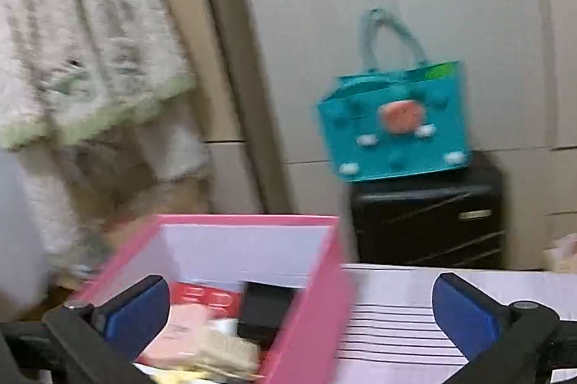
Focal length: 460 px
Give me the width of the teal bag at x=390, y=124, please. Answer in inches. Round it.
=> The real width of the teal bag at x=390, y=124 is roughly 12 inches.
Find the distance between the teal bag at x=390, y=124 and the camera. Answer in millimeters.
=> Relative to the camera, the teal bag at x=390, y=124 sits at a depth of 917 millimeters.
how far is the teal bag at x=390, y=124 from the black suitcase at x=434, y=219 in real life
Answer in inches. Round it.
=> The Euclidean distance from the black suitcase at x=434, y=219 to the teal bag at x=390, y=124 measures 9 inches.
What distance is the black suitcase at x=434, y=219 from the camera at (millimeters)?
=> The camera sees the black suitcase at x=434, y=219 at a depth of 954 millimeters.
